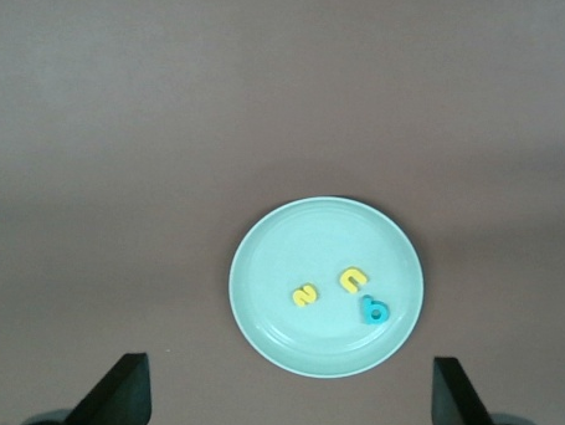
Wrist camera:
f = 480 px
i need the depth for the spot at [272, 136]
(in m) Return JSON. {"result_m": 0.485}
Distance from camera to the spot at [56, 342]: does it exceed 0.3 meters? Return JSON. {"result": true}
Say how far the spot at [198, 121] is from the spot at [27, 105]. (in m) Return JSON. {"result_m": 0.176}
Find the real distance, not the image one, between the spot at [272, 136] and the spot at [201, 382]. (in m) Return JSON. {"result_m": 0.292}
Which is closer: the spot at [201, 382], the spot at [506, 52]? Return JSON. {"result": "spot at [506, 52]"}
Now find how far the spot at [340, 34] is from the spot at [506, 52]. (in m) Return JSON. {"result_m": 0.160}
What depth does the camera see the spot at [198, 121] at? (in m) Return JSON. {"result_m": 0.491}
